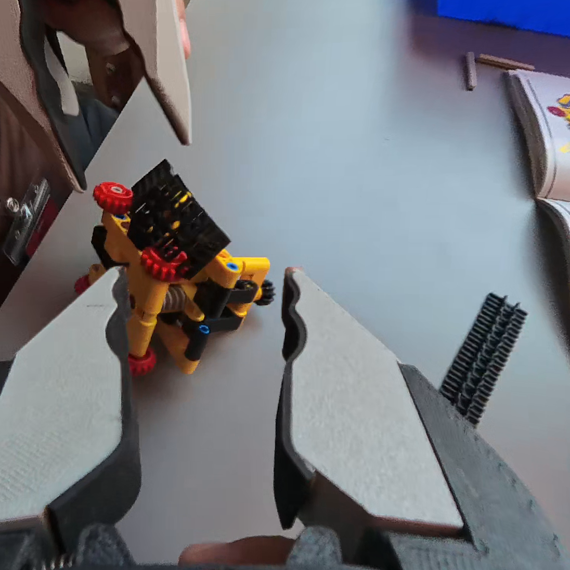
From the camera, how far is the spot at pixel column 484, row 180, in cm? 29.8 centimetres.
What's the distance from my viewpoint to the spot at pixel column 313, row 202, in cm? 26.2 centimetres.
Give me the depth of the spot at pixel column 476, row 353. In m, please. 0.232 metres.
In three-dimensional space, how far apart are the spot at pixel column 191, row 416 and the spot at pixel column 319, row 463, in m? 0.127 metres.
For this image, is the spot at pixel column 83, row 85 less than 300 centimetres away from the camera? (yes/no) Yes.
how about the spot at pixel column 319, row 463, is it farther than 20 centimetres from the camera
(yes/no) No.
